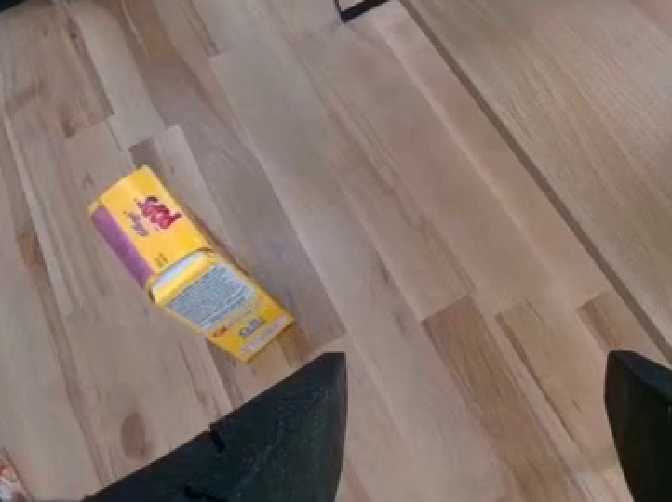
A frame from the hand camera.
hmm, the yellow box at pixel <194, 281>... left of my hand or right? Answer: left
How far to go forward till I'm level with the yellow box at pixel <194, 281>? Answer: approximately 182 mm
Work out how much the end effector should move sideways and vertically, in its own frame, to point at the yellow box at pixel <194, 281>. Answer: 126 mm to the left, 54 mm down
